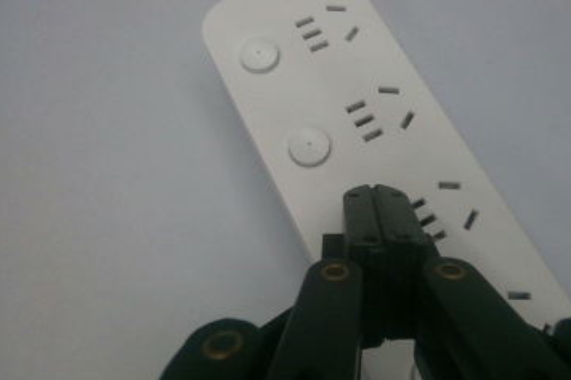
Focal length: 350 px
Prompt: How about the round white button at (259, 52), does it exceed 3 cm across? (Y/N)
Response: N.

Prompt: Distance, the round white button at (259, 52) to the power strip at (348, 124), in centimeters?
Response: 4.4 cm or so.

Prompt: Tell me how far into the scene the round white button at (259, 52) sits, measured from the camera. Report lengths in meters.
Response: The round white button at (259, 52) sits about 0.130 m away.

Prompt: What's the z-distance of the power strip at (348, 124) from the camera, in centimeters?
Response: About 12.4 cm from the camera.

